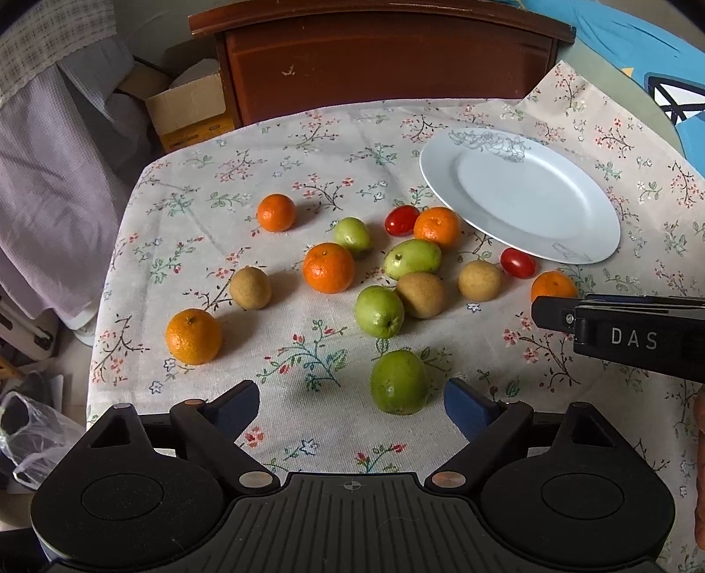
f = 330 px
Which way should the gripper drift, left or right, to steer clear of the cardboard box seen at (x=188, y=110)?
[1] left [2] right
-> 2
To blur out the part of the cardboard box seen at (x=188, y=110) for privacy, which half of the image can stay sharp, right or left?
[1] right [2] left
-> 1
